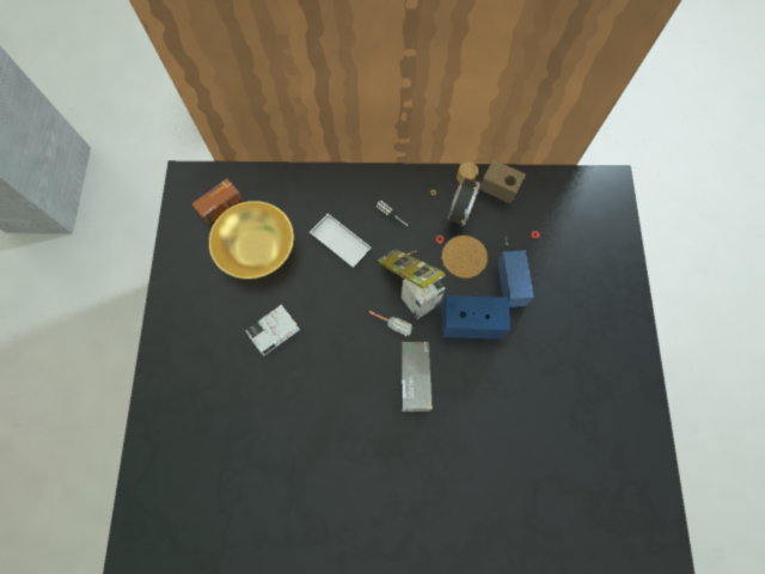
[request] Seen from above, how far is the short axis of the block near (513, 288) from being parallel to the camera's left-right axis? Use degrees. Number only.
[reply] 5
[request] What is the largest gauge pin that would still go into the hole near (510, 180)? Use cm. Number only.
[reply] 2.3
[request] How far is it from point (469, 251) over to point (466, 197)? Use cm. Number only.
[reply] 10.7
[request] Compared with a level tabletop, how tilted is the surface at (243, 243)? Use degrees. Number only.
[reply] 1
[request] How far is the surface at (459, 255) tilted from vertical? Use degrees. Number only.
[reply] 90
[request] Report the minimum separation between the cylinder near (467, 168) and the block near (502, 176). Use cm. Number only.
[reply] 1.5
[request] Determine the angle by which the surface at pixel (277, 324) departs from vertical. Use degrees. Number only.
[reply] 90
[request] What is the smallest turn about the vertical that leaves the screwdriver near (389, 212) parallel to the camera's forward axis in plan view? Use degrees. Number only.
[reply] 50
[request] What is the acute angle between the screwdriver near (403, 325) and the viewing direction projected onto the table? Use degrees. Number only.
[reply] 65
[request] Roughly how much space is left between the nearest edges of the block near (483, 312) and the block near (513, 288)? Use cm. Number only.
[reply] 0.7
